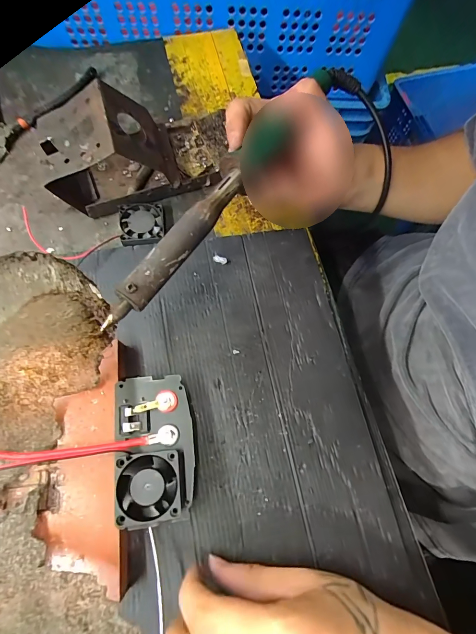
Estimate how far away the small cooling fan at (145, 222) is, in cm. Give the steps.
Opposite edges: (119, 224), (165, 224)
Actual size ≈ 4.3 cm
Apparent size = 165 − 119 = 46 px
Focal length ≈ 330 px
Depth = focal length × actual size / apparent size = 330 × 4.3 / 46 = 30.8 cm
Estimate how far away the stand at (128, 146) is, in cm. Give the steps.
Opposite edges: (59, 97), (214, 183)
Actual size ≈ 15.5 cm
Apparent size = √((214 − 59)² + (183 − 97)²) = 177 px
Depth = focal length × actual size / apparent size = 330 × 15.5 / 177 = 28.9 cm
